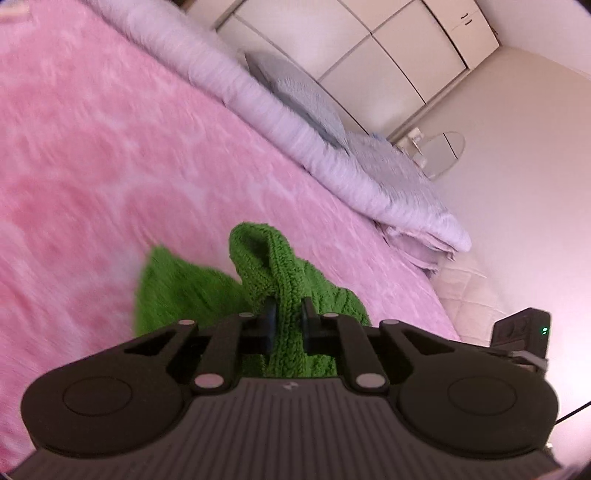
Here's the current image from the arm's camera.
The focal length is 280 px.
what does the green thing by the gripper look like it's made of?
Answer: fuzzy, textured fabric
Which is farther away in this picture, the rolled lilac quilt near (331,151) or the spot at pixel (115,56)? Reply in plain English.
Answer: Depth comparison of the rolled lilac quilt near (331,151) and the spot at pixel (115,56): the farther is the rolled lilac quilt near (331,151).
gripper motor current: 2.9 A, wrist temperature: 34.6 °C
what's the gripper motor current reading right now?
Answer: 2.9 A
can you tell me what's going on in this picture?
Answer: a black gripper is at a piece of fuzzy green fabric on a bed with a pink patterned cover, with a rolled lilac quilt, grey pillows and pale cabinets behind.
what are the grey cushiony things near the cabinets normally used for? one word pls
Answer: sleeping
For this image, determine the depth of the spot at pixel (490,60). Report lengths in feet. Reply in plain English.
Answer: The spot at pixel (490,60) sits 5.6 ft from the camera.
